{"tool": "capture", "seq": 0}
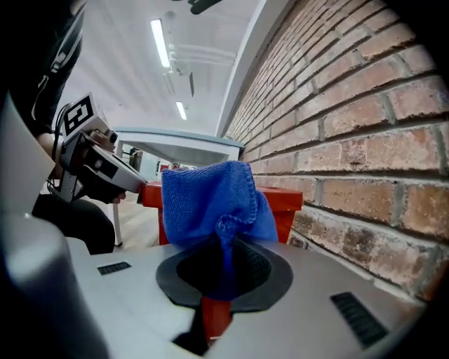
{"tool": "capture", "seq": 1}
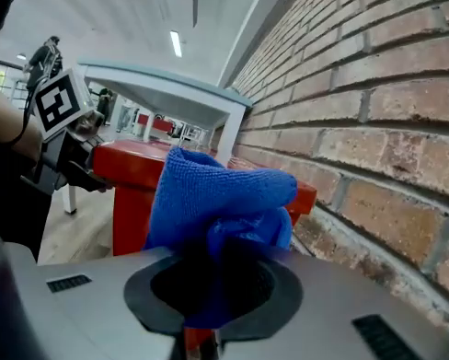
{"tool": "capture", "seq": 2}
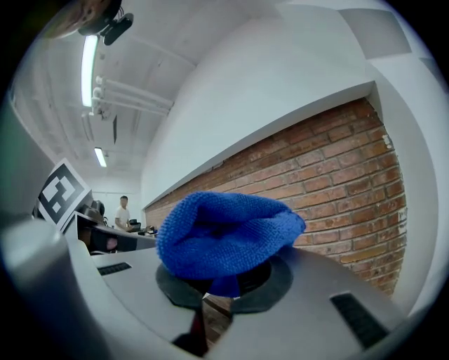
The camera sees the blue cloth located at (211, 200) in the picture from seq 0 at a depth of 9.6 cm.
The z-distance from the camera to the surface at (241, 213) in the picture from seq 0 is 9.4 cm.
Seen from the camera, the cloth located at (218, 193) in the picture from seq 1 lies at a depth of 8.3 cm.
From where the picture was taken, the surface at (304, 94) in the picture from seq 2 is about 29.5 cm away.
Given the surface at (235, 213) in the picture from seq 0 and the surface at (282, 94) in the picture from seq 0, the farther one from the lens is the surface at (282, 94) in the picture from seq 0.
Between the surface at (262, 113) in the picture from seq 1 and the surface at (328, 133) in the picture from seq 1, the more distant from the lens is the surface at (262, 113) in the picture from seq 1.
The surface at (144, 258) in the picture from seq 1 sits 6.5 cm from the camera.
